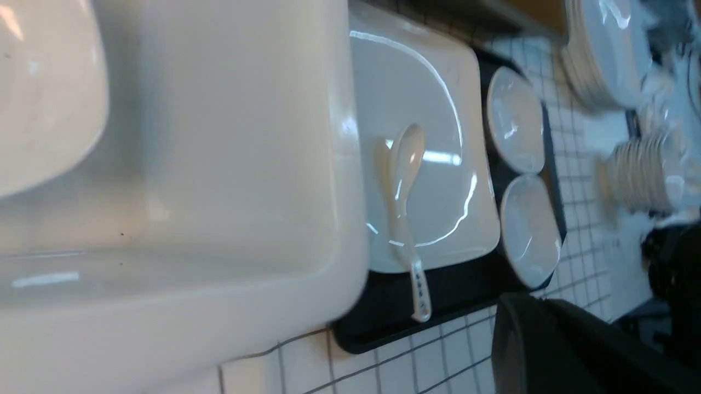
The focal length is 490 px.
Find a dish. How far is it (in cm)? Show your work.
Location: (405, 53)
Opposite edges: (414, 23), (436, 267)
Size in the image = √((436 − 414)² + (267 − 23)²) = 245 px
True size ≈ 24.0 cm
Depth = focal length × true size / size in the image = 490 × 24.0 / 245 = 48.0 cm
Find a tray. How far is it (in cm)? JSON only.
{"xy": [468, 285], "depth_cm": 51.7}
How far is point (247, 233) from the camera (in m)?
0.251
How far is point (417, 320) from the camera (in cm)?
44.3
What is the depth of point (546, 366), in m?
0.085
